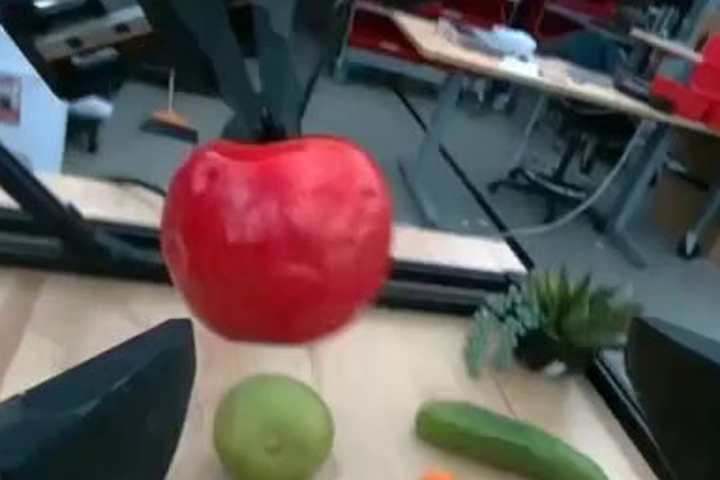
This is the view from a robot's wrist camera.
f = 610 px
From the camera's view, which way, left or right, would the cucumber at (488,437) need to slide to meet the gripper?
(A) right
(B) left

B

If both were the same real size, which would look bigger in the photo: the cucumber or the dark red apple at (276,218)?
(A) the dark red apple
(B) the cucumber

A

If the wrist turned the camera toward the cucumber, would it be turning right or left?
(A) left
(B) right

B

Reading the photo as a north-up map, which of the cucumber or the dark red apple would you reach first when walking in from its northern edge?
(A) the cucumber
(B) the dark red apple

B

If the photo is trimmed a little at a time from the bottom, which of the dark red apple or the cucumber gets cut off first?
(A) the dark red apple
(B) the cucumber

B

